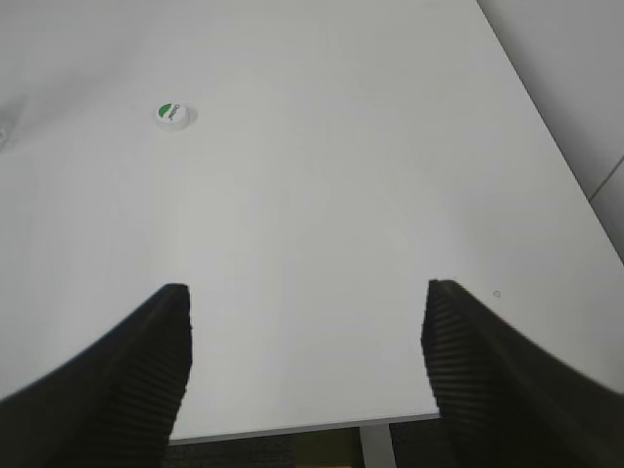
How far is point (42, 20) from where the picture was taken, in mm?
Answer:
497 millimeters
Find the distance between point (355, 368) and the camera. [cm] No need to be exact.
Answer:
31 centimeters
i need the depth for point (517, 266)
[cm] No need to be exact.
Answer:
36 centimeters
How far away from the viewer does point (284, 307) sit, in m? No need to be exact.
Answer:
0.34 meters
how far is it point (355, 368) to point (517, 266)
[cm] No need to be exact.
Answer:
14 centimeters
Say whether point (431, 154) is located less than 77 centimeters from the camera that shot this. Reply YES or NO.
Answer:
YES
